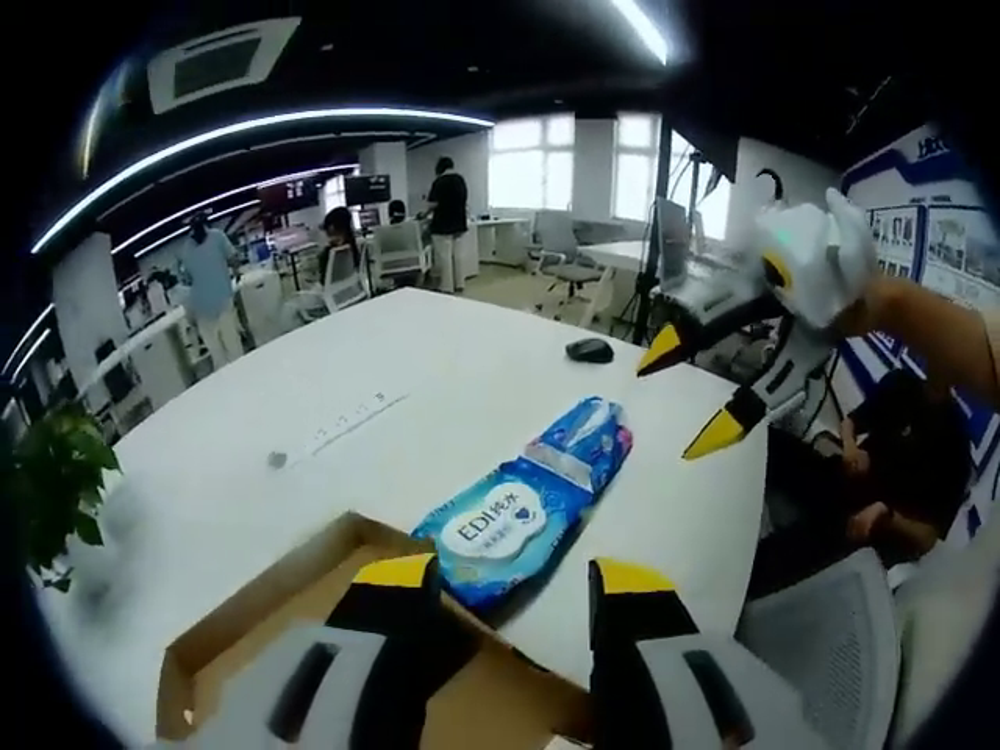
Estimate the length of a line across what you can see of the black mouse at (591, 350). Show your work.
Actual size ≈ 9.8 cm
Edges: (566, 350), (613, 350)
Apparent size = 613 - 566 = 47 px
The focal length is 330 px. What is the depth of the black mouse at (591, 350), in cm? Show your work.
Distance = focal length * actual size / apparent size = 330 * 9.8 / 47 = 68.8 cm
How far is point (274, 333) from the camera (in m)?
2.25
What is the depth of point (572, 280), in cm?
254.1
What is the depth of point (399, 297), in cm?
101.7
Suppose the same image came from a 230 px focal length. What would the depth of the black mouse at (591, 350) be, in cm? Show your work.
Distance = focal length * actual size / apparent size = 230 * 9.8 / 47 = 48.0 cm
